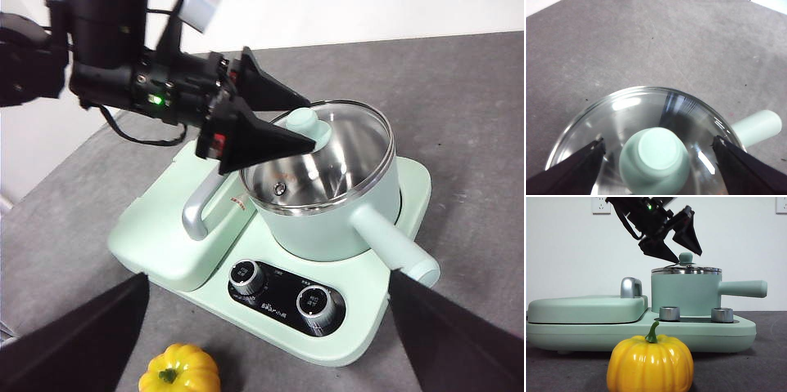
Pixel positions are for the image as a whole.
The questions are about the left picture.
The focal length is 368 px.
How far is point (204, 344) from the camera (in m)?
0.434
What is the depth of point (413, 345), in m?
0.105
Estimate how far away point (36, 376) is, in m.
0.072
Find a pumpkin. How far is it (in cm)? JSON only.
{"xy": [180, 369], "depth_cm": 36.8}
